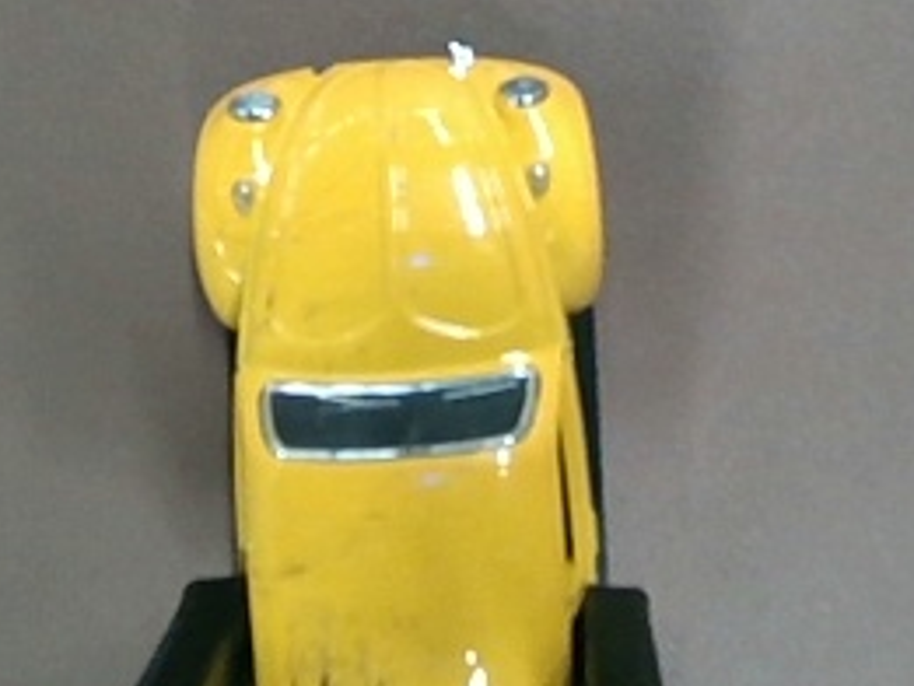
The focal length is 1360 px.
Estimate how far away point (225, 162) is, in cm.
14.8
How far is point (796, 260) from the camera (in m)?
0.18
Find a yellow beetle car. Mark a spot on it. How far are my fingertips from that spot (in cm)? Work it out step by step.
Where the fingertips would meet: at (423, 663), depth ≈ 16.4 cm
Yellow beetle car: at (397, 446), depth ≈ 13.8 cm
Ahead = object depth − fingertip depth = 13.8 − 16.4 = -2.6 cm
Right of the fingertips ≈ -0.1 cm
Down from the fingertips ≈ -3.2 cm
Distance = √(ahead² + right² + down²) = √((-2.6)² + (-0.1)² + (-3.2)²) = 4.1 cm
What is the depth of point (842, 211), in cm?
17.8
